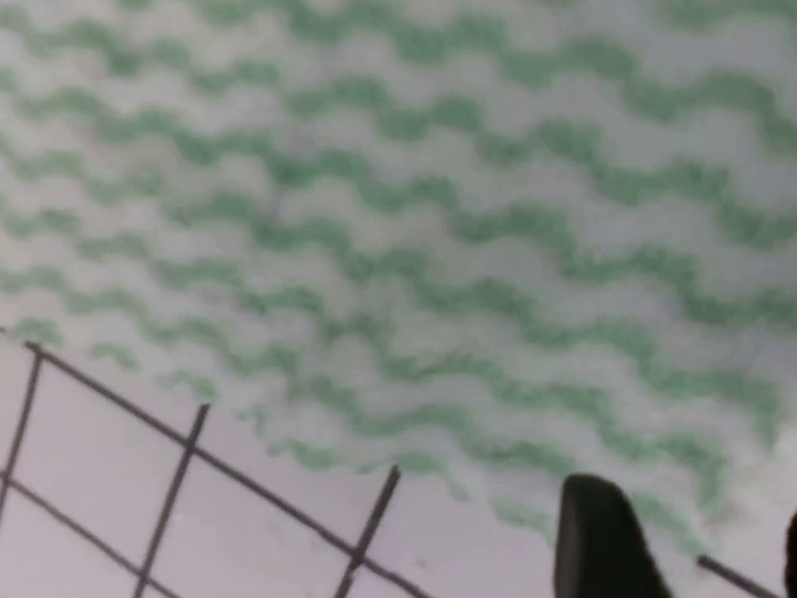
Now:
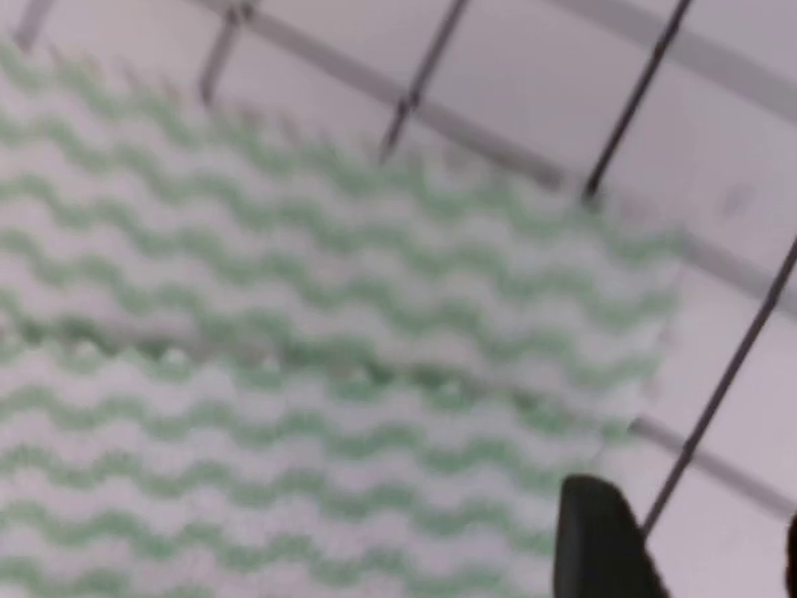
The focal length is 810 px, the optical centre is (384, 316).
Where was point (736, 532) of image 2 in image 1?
out of view
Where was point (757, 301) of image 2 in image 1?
out of view
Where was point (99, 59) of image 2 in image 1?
out of view
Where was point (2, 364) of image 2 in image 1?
out of view
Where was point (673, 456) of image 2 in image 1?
out of view
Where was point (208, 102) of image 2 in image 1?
out of view
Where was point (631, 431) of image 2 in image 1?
out of view
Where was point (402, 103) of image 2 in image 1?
out of view
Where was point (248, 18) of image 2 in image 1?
out of view
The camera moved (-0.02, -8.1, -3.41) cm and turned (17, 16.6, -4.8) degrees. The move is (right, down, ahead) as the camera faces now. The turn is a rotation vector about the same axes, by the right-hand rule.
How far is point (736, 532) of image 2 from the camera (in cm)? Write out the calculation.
Match in image 1: out of view, so can't triangulate
Depth ~ 18.5 cm
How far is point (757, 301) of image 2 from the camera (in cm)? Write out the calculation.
Match in image 1: out of view, so can't triangulate
Depth ~ 18.8 cm
